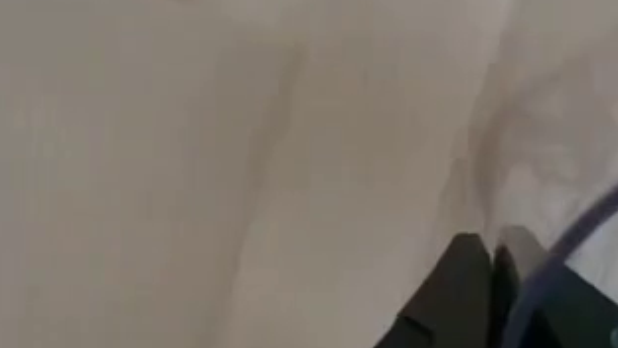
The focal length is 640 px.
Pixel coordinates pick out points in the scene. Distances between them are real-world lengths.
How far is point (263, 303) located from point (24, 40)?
9.4cm

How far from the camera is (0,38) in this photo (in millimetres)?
184

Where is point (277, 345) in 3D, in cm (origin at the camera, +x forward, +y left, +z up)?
(19.2, 0.8, -5.0)

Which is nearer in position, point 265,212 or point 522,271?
point 522,271

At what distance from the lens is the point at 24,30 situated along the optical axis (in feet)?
0.598

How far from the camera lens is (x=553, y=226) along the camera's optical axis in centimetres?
17.5

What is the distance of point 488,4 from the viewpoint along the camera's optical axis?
165 mm

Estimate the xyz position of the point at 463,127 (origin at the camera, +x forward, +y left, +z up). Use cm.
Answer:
(17.2, -4.3, 1.3)

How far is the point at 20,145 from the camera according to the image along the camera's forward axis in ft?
0.621

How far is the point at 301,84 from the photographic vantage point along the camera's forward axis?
0.176 m

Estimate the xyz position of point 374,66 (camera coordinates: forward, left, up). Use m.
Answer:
(0.172, -0.018, 0.029)

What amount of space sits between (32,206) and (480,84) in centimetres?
12.7

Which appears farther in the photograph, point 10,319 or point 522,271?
point 10,319

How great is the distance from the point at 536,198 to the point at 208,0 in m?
0.103

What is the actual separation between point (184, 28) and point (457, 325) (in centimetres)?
12.8

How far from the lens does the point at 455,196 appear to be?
0.176 meters

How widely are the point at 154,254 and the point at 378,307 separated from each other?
6.5 centimetres

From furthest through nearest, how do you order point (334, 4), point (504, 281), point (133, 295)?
point (133, 295), point (334, 4), point (504, 281)

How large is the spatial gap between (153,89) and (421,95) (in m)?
0.072

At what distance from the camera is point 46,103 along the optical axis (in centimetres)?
18.6

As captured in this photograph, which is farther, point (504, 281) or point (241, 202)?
point (241, 202)

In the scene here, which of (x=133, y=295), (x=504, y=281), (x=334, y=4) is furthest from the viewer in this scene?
(x=133, y=295)

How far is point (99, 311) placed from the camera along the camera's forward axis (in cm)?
19.7
